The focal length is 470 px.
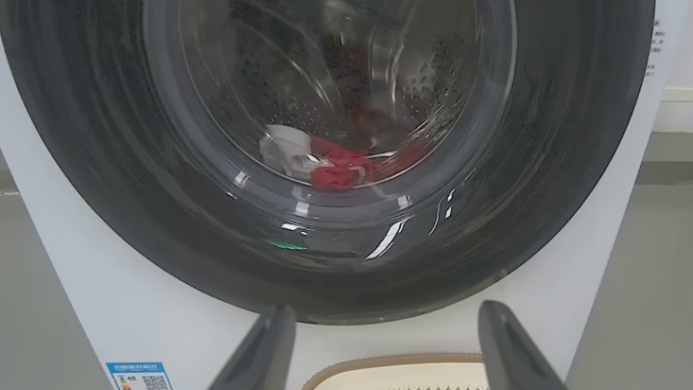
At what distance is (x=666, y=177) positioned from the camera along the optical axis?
1231 millimetres

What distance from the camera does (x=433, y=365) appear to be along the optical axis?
1.752 ft

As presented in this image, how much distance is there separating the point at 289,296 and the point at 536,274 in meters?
0.268

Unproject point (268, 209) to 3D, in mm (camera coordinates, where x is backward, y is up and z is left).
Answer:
(-461, -16, 75)

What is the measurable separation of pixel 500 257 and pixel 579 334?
0.211m

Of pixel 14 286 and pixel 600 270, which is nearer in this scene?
pixel 600 270

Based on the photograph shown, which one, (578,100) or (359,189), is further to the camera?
(359,189)

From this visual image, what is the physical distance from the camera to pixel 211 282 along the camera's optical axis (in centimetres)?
44.3

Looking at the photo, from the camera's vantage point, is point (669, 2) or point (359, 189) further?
point (359, 189)

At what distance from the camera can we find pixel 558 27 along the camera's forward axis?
13.57 inches

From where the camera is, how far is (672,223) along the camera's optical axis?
1035mm

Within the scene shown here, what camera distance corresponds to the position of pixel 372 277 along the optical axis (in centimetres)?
44.0

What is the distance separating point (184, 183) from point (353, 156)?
17.8 cm

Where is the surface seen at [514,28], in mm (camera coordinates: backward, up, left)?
(-368, 132, -134)

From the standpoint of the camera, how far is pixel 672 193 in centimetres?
117.5

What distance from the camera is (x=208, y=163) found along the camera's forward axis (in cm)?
44.4

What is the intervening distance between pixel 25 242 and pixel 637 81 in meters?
1.219
